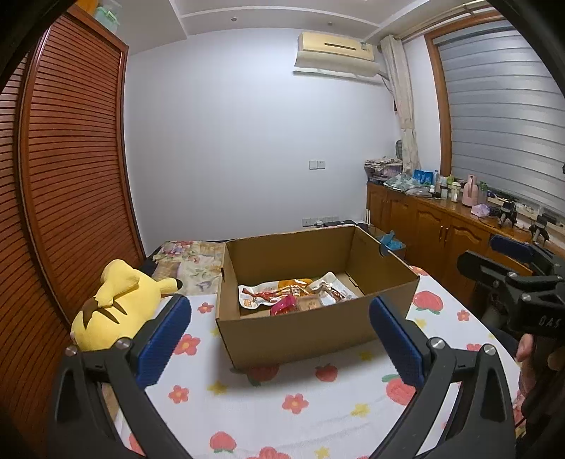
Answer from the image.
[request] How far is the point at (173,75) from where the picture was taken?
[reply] Close to 1.51 m.
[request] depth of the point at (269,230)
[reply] Its depth is about 2.27 m.
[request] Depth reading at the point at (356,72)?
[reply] 1.71 m or so.
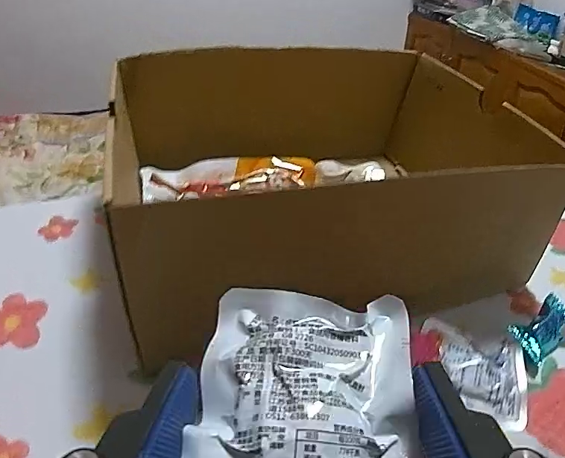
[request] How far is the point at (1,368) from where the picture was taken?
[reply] Close to 0.24 m.
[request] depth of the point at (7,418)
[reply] Its depth is about 0.22 m.
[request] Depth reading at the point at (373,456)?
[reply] 0.10 m or so.
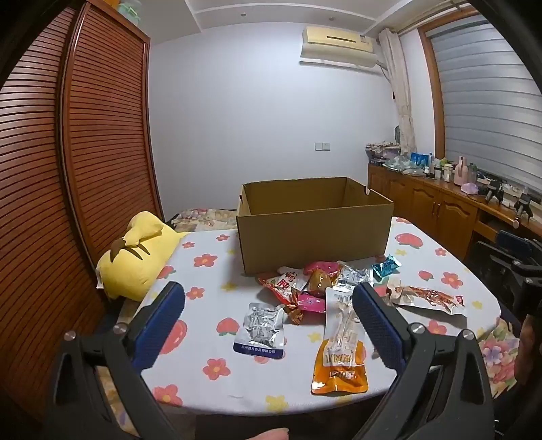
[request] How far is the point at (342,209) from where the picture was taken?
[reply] Close to 0.35 m.
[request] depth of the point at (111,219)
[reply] Its depth is about 0.75 m.
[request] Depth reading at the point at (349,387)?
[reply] 0.17 m or so.
